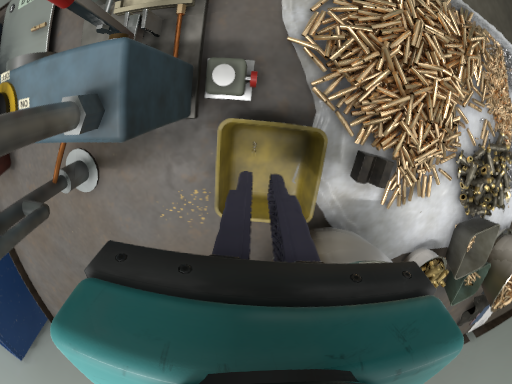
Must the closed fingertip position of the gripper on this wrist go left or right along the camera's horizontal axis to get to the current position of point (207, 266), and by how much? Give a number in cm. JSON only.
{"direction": "left", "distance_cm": 2.0}

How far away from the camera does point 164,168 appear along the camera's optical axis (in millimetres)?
293

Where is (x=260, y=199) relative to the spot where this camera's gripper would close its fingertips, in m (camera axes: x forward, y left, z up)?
(0.092, -0.002, -0.016)

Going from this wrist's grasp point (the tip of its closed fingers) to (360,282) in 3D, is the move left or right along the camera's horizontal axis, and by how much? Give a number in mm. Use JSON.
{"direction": "right", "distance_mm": 32}

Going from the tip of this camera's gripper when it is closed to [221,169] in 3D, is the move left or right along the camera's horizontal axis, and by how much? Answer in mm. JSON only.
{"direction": "left", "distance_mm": 42}

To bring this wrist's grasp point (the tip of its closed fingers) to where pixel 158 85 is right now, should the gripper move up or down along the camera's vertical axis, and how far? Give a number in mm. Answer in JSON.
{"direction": "up", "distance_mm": 72}

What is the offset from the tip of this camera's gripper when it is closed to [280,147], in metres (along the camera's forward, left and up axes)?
(0.072, -0.026, 0.049)

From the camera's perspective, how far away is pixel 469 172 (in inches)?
10.13

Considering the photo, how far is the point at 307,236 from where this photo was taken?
4.52 inches

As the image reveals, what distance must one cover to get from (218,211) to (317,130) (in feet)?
0.46

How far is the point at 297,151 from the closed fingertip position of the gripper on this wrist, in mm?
99

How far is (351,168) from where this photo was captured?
0.29m

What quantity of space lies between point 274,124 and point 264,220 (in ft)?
0.36

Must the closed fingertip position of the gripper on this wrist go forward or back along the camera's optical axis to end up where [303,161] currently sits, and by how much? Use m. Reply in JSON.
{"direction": "forward", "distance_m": 0.076}

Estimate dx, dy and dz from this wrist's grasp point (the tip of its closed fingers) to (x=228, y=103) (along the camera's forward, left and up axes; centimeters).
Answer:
(5.2, 3.7, 9.9)

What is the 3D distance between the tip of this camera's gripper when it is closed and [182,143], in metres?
0.13

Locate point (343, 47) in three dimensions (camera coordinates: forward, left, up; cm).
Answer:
(21.2, -9.9, 16.3)

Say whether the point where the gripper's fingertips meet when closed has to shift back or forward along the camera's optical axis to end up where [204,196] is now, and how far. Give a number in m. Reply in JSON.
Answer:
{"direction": "forward", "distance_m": 0.101}

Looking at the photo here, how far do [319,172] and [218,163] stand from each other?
108 millimetres

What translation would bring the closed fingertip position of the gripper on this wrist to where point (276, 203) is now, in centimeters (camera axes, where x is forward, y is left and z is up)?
(-6.0, -0.9, -1.4)
